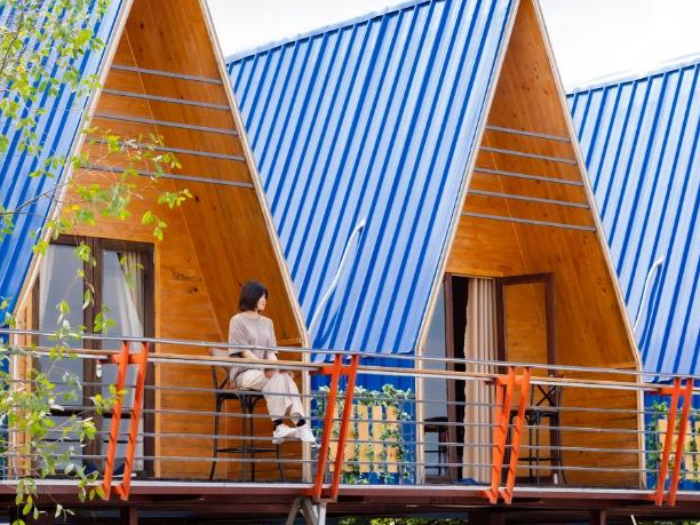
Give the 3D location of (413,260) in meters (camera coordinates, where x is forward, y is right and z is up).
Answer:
(15.77, 0.58, 0.02)

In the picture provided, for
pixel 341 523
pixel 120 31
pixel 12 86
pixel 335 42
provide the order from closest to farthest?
pixel 12 86
pixel 120 31
pixel 335 42
pixel 341 523

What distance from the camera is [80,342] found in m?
13.5

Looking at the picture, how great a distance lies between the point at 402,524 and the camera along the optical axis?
28.3 metres

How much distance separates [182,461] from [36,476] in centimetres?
254

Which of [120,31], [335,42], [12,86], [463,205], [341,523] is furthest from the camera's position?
[341,523]

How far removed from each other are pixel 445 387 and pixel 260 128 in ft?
12.9

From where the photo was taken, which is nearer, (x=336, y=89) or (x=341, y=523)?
(x=336, y=89)

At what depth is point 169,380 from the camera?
15.4 meters

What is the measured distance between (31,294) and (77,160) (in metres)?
4.52

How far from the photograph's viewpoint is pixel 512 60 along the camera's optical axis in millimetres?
16809

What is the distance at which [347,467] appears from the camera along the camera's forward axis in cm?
1508

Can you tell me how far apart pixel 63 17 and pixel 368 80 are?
537cm

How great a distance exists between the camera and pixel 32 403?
32.9 ft

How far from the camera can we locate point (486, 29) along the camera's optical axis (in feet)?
55.1

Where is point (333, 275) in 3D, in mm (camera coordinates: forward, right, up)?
(16675, -160, -122)

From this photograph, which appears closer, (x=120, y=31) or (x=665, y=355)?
(x=120, y=31)

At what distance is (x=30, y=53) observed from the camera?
34.9 ft

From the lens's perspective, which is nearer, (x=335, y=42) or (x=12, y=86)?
(x=12, y=86)

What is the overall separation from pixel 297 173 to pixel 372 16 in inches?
85.8

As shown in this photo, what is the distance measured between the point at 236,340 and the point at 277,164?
16.0ft

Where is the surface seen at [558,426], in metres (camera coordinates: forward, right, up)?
(17.13, 2.08, -1.63)

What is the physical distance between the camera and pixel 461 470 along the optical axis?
17278mm
